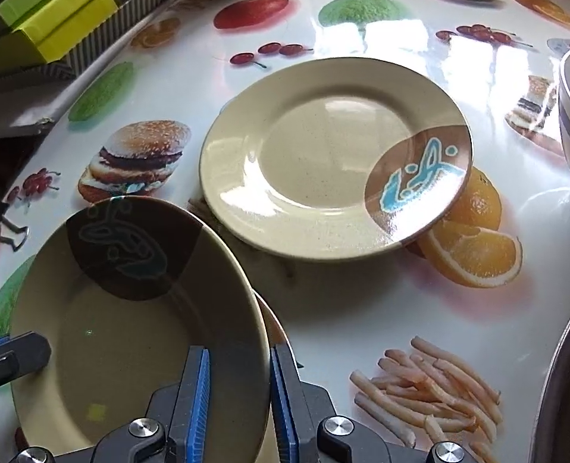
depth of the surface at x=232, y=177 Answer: Around 194mm.
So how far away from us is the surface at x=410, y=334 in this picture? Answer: 145mm, roughly.
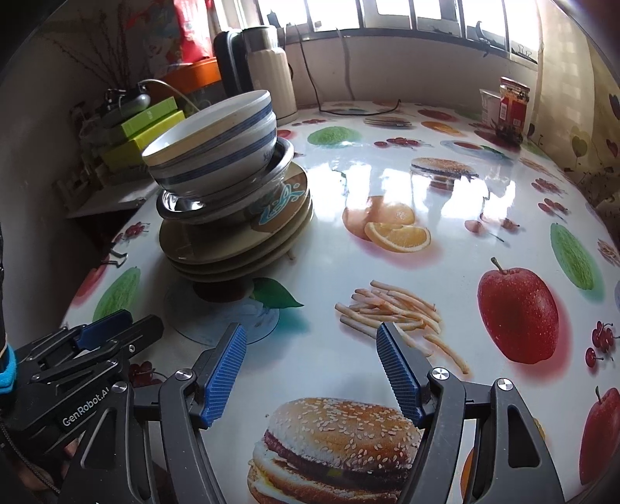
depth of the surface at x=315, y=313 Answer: Around 152mm.
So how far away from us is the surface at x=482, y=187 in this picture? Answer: 211mm, roughly.
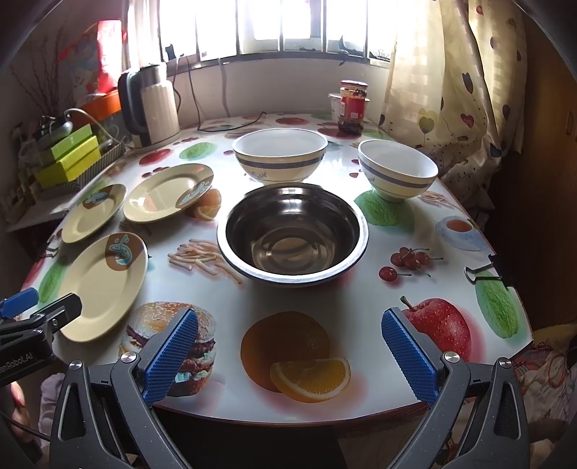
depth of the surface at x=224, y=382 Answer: Around 129mm.
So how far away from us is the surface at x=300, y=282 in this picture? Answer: 144mm, roughly.
